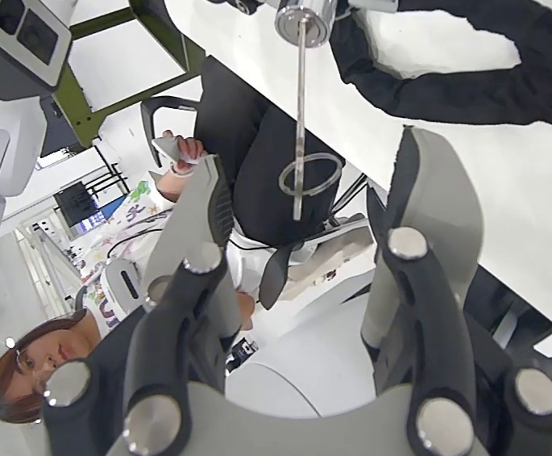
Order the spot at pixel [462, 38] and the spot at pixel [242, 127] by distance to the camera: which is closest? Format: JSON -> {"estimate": "spot at pixel [462, 38]"}
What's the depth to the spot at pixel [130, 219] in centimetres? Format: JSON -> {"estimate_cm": 104.9}
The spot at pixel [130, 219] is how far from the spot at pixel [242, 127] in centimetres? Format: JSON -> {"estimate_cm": 45.8}
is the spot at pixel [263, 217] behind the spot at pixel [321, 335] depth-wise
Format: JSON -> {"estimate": true}
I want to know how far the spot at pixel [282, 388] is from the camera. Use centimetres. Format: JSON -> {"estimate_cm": 42.4}
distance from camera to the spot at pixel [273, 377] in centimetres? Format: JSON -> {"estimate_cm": 43.8}
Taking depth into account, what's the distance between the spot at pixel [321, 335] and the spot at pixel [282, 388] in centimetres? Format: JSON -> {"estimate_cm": 7.3}
